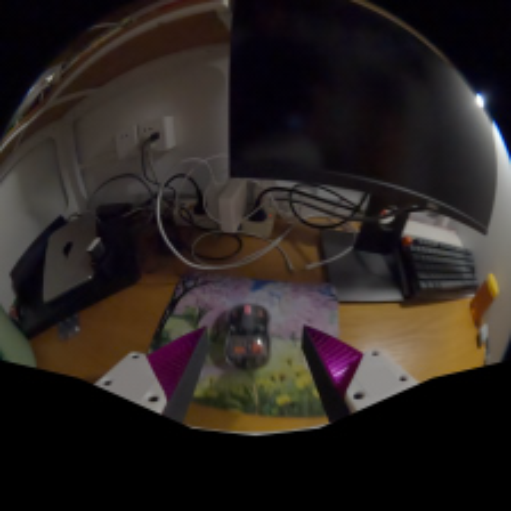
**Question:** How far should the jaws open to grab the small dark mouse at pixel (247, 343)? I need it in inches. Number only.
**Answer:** 1.9

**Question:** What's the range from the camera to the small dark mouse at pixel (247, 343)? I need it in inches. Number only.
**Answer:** 8.3

